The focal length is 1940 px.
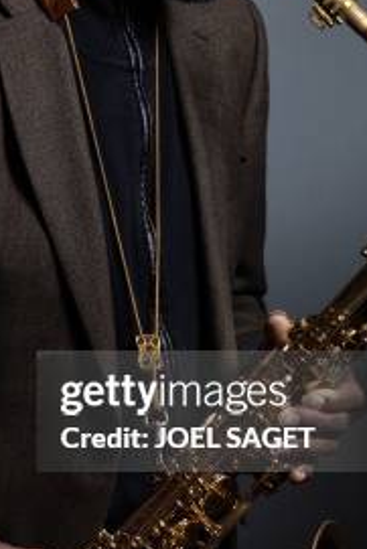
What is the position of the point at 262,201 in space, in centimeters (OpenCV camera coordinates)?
(12, -11, 290)

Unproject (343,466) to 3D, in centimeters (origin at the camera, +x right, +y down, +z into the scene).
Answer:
(33, 40, 403)

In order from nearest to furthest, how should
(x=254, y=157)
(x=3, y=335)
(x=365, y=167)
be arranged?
(x=3, y=335), (x=254, y=157), (x=365, y=167)

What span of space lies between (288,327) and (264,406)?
0.38ft

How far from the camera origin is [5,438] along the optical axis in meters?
2.42

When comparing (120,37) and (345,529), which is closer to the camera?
(120,37)

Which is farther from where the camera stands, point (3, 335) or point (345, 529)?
point (345, 529)

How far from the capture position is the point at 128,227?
2.59 meters

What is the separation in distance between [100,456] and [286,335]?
365mm

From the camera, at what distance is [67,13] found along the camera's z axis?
2576 mm

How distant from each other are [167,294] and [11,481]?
351mm

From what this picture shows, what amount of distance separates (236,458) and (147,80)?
541 mm

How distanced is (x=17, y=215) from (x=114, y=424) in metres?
0.32

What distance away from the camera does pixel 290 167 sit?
3928 millimetres

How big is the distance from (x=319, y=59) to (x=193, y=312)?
1.34 metres

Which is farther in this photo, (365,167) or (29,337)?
(365,167)

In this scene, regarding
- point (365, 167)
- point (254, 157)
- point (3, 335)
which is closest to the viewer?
point (3, 335)

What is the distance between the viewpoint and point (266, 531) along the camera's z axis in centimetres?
409

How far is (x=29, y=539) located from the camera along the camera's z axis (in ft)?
8.08

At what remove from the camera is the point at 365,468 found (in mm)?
4036

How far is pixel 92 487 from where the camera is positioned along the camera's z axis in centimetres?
248

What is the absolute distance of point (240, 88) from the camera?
2.80 m

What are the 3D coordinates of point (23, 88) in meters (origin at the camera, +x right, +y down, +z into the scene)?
(-0.20, -0.23, 2.43)
